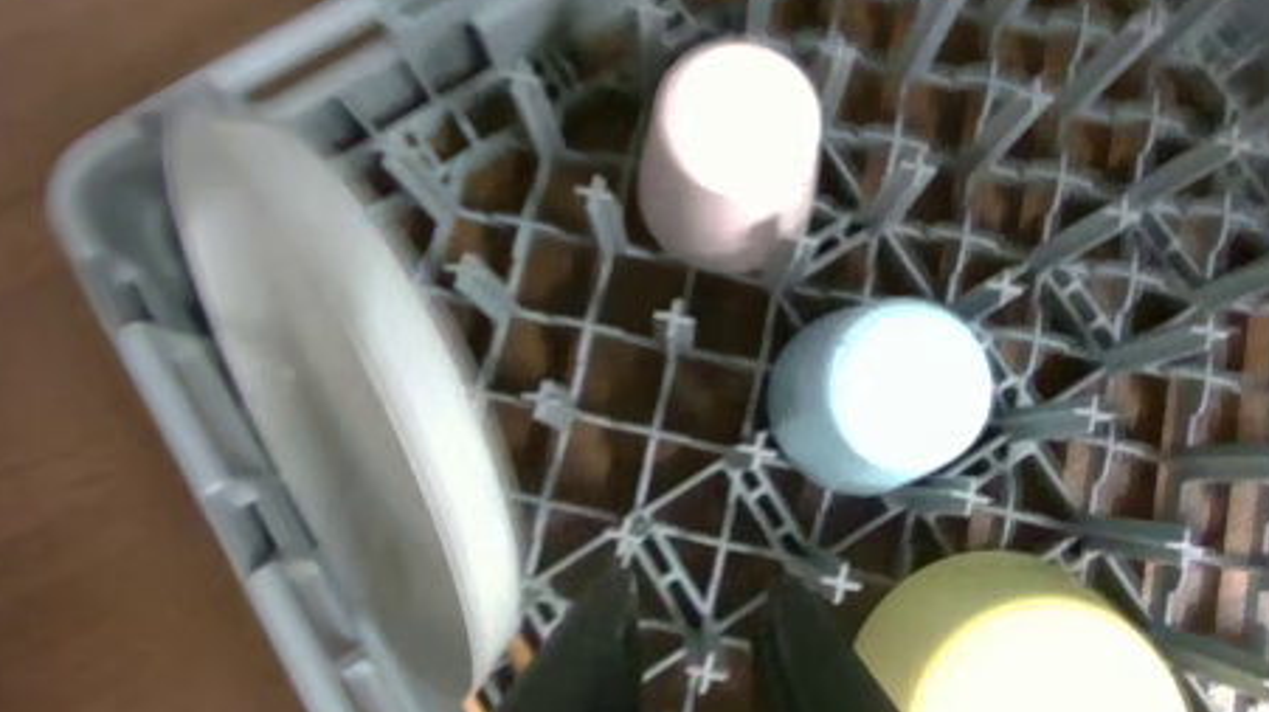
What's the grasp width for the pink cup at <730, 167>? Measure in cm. 6.0 cm
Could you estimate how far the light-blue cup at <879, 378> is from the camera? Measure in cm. 30.2 cm
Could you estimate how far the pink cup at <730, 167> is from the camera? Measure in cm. 31.9 cm
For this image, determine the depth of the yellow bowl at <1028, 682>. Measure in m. 0.296 m
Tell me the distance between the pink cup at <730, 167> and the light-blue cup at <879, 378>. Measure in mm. 88 mm
